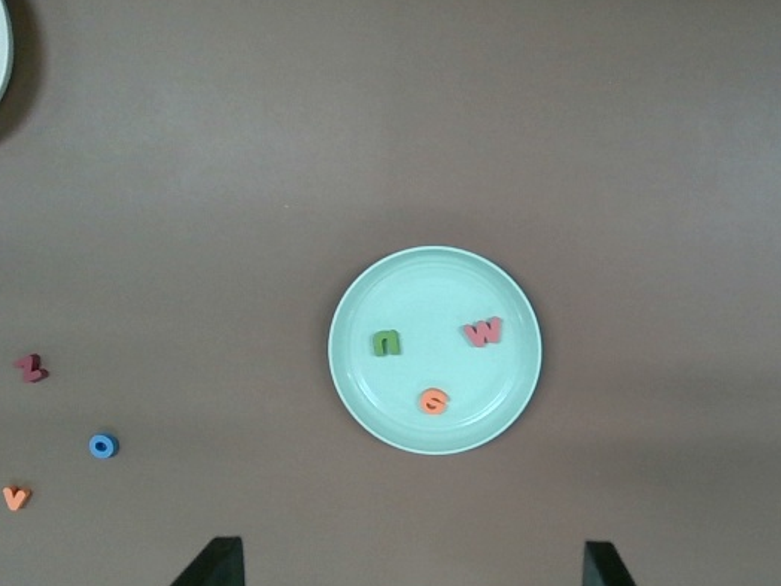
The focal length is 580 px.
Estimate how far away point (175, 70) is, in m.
0.519
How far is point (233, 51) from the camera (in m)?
0.515
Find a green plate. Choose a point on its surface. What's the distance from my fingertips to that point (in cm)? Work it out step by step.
Where the fingertips would meet: at (418, 553), depth ≈ 16.4 cm
Green plate: at (422, 291), depth ≈ 54.5 cm
Ahead = object depth − fingertip depth = 54.5 − 16.4 = 38.1 cm
Right of the fingertips ≈ -2.1 cm
Down from the fingertips ≈ -10.9 cm
Total distance = √(ahead² + right² + down²) = √(38.1² + (-2.1)² + (-10.9)²) = 39.7 cm
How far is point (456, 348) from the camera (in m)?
0.557
